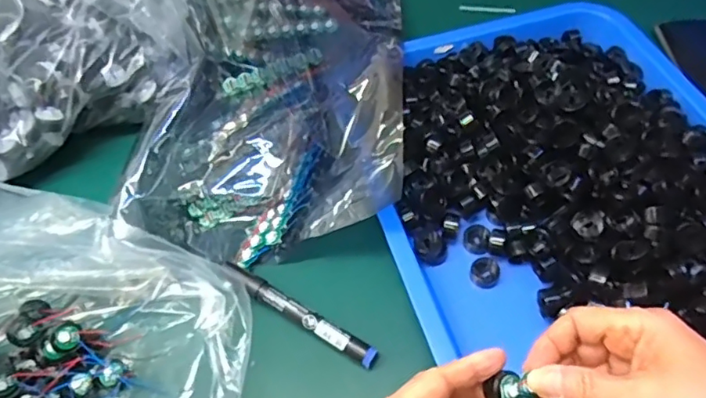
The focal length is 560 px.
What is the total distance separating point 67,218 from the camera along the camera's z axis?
44.0 centimetres

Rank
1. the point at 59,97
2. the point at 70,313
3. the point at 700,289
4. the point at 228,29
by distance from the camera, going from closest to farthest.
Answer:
the point at 700,289 → the point at 70,313 → the point at 59,97 → the point at 228,29

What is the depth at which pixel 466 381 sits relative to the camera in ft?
0.993

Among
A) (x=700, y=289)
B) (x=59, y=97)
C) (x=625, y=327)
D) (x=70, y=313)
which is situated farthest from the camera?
(x=59, y=97)

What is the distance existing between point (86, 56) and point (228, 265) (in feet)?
0.719

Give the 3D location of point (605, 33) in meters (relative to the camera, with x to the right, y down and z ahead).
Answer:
(0.244, -0.160, 0.541)

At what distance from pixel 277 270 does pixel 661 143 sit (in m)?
0.315

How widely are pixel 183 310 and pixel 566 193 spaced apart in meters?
0.296

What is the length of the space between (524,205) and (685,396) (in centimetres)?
18.3

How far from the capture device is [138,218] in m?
0.434

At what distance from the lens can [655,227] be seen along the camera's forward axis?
1.277 ft

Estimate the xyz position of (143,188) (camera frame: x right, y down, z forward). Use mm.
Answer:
(-166, -8, 443)

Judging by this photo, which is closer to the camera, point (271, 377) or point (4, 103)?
point (271, 377)

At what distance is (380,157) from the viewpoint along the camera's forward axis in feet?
1.385

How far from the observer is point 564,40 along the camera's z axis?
0.554m

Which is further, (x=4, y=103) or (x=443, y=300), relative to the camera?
(x=4, y=103)

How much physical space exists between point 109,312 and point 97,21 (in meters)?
0.251

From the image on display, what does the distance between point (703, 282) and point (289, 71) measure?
0.373 m

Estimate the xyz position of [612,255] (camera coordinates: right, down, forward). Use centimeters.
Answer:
(18.2, 3.9, 39.2)

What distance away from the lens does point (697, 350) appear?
286 mm

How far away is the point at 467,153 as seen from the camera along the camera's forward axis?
0.458 meters

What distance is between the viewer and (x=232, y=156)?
0.469 meters

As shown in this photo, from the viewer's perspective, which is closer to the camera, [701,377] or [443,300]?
[701,377]
